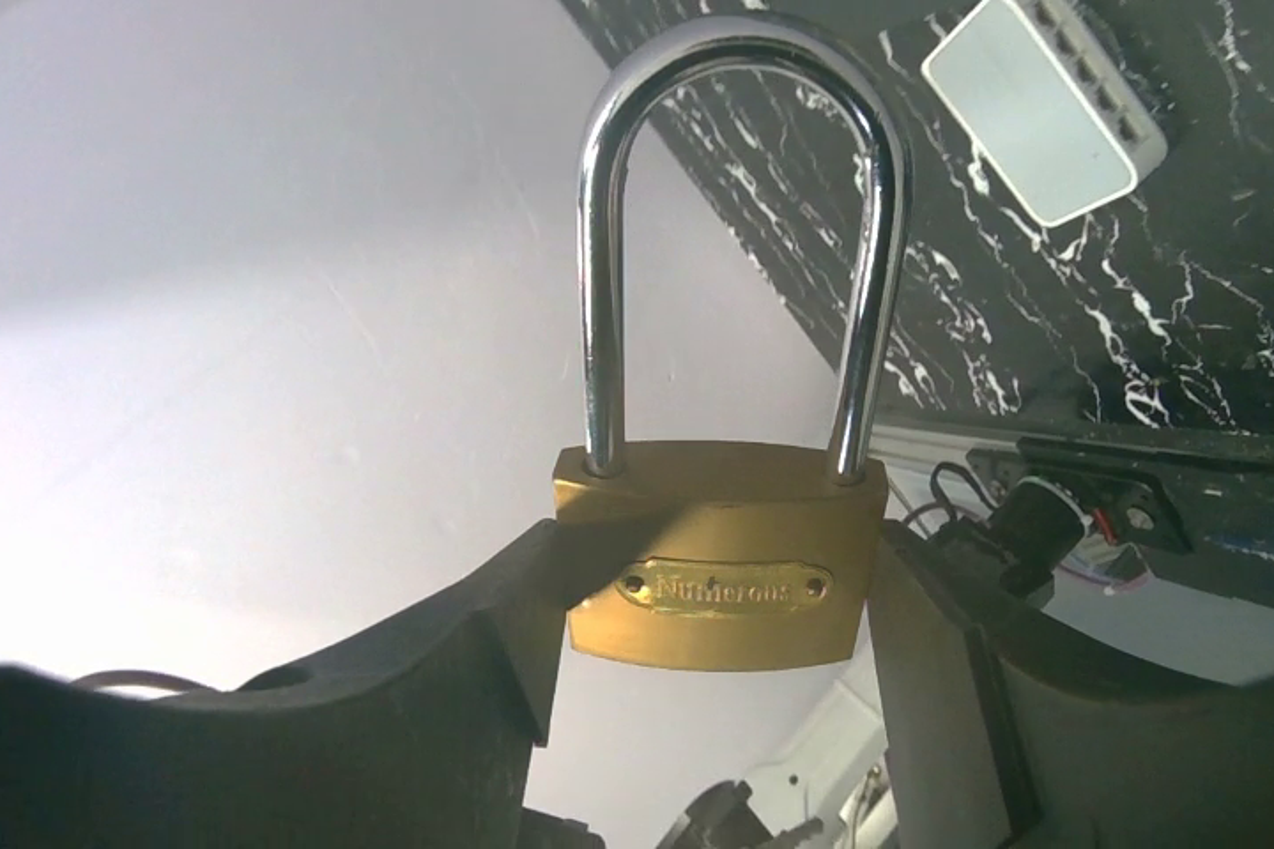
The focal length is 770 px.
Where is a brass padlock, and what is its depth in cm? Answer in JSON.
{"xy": [738, 593], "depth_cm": 13.8}
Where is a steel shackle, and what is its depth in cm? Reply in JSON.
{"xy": [759, 43], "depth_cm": 9.5}
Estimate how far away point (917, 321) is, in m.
0.595
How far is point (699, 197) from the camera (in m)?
0.749
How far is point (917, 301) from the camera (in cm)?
57.5
